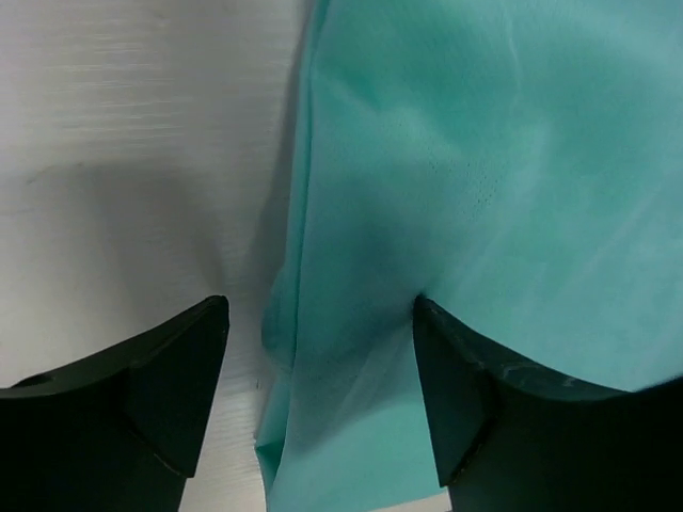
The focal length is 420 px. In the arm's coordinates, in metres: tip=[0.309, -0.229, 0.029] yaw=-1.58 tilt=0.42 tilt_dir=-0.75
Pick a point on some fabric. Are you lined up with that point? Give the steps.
Fabric: pixel (489, 148)
Spot straight below the gripper: (318, 307)
Gap right in the picture ≈ 0.053 m
Gap up in the picture ≈ 0.054 m
Picture right, in the arm's axes = (cos(yaw), sin(yaw)) = (cos(-1.58), sin(-1.58)) = (-0.009, -1.000)
Picture up, in the arm's axes = (-sin(yaw), cos(yaw)) = (1.000, -0.009)
Move = gap right × picture right + gap up × picture up = 0.053 × (-0.009, -1.000) + 0.054 × (1.000, -0.009) = (0.054, -0.053) m
New position = tip + move = (0.309, -0.229) + (0.054, -0.053) = (0.363, -0.282) m
Length of the move = √(0.054² + (-0.053)²) = 0.076 m
Lined up (within 0.02 m)? 0.076 ≥ 0.02, so no
